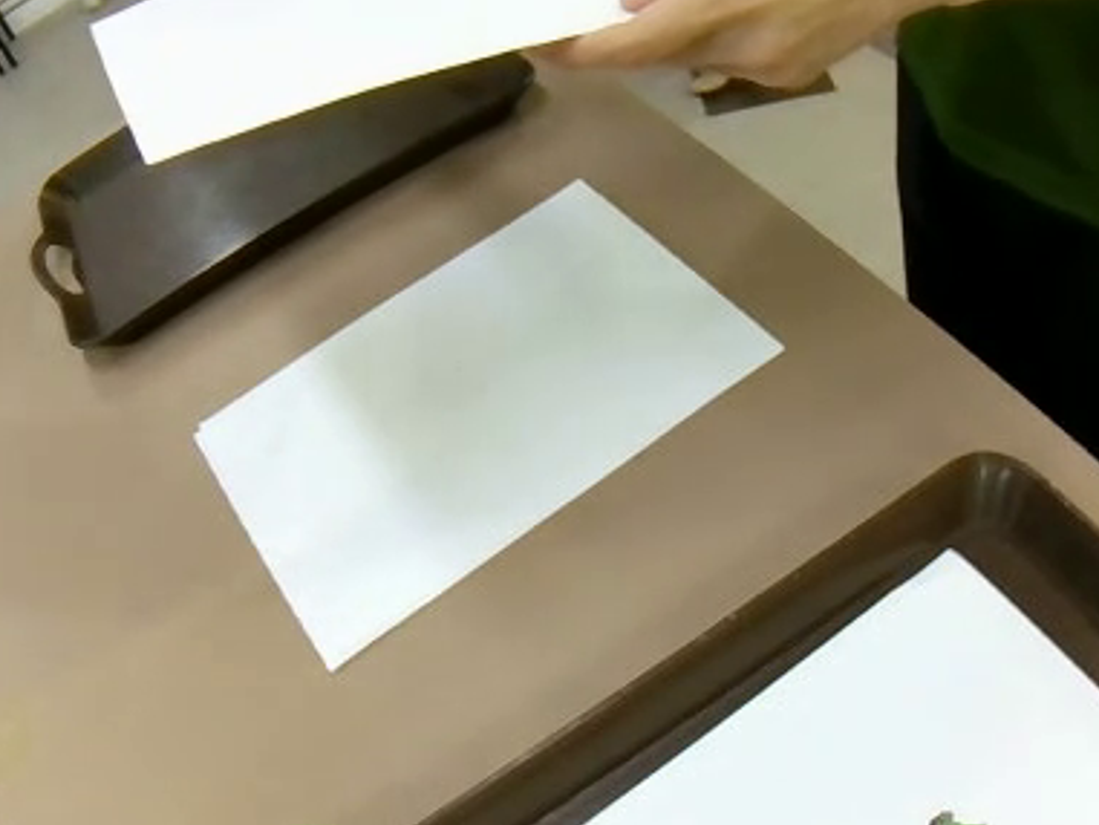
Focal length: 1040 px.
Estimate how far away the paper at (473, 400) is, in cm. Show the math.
Real size ~ 29.7 cm
Opposite edges: (261, 551), (675, 258)
Size in the image = sqrt((675 - 261)**2 + (551 - 258)**2) = 507 px
Depth = focal length * real size / size in the image = 1040 * 29.7 / 507 = 60.9 cm
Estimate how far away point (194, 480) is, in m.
0.60
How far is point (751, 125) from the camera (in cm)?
198.0
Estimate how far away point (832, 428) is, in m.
0.53
